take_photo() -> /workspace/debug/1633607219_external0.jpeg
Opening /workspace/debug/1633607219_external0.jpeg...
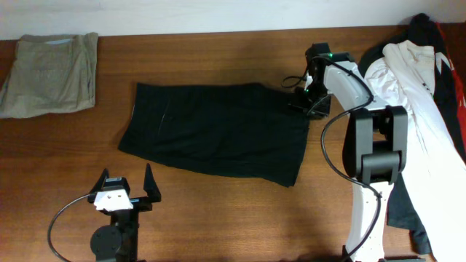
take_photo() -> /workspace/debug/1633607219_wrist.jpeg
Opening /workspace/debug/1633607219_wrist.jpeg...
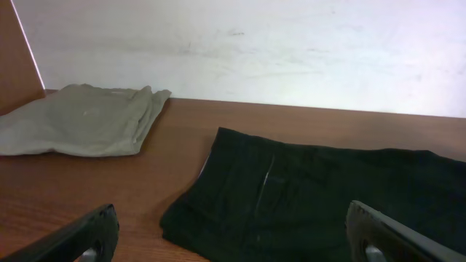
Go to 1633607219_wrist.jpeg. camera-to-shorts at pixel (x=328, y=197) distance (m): 0.344
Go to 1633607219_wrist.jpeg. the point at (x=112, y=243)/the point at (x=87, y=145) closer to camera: point at (x=112, y=243)
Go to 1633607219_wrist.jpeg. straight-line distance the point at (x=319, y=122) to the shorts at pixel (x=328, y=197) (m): 0.242
